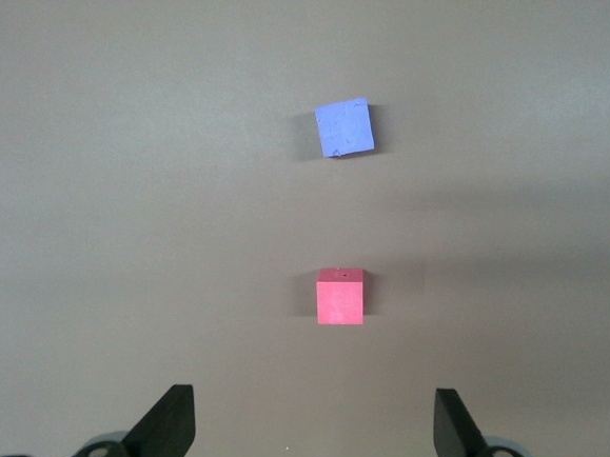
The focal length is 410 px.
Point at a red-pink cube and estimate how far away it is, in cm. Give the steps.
Pixel: (338, 284)
Edges: (339, 269), (339, 323)
Size in pixels = 323 - 269 = 54 px
Actual size ~ 7.4 cm
Depth = focal length * actual size / size in pixels = 410 * 7.4 / 54 = 56.2 cm
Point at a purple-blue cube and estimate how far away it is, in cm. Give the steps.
Pixel: (345, 131)
Edges: (340, 102), (350, 153)
Size in pixels = sqrt((350 - 340)**2 + (153 - 102)**2) = 52 px
Actual size ~ 5.9 cm
Depth = focal length * actual size / size in pixels = 410 * 5.9 / 52 = 46.5 cm
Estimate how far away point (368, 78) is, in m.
0.520
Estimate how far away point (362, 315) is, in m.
0.595
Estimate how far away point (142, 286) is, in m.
0.598
